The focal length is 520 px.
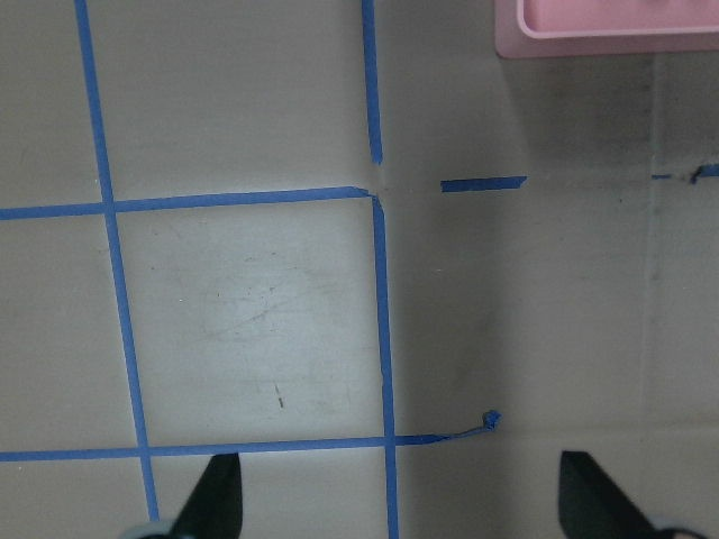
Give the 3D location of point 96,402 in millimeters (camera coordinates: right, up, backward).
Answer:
(-256, -126, -500)

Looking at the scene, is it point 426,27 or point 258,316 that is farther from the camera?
point 258,316

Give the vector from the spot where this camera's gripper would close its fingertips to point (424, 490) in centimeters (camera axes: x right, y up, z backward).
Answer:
(4.8, -15.7, -35.1)

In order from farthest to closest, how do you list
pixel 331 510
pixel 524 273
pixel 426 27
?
1. pixel 331 510
2. pixel 524 273
3. pixel 426 27

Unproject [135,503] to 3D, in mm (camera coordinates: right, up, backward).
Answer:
(-227, -232, -520)

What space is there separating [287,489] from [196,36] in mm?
424

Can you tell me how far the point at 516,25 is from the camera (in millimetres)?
344

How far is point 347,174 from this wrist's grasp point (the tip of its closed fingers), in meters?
0.33

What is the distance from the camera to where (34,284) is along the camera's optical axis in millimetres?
479

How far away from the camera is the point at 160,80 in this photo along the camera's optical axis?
1.455ft

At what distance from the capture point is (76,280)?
47.8cm

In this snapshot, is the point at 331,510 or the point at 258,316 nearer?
the point at 258,316

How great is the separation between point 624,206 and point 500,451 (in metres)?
0.26

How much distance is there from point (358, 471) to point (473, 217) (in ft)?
0.88

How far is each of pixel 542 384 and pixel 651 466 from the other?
0.14m

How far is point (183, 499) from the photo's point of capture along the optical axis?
20.42 inches

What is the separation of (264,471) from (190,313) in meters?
0.17

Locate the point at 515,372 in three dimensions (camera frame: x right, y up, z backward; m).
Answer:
(0.142, -0.094, -0.487)

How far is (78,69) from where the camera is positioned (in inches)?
17.44

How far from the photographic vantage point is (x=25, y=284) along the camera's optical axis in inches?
18.88

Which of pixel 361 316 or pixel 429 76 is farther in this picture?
pixel 361 316

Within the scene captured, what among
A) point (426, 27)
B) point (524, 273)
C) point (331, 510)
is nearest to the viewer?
point (426, 27)

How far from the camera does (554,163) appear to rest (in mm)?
450

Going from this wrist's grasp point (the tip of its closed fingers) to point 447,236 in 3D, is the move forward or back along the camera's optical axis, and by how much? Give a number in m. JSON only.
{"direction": "forward", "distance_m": 0.304}

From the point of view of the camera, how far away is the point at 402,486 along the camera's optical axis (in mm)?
511

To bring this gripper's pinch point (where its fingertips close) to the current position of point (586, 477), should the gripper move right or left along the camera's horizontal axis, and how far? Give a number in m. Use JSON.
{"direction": "right", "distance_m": 0.043}

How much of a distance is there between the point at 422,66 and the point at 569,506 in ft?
1.25
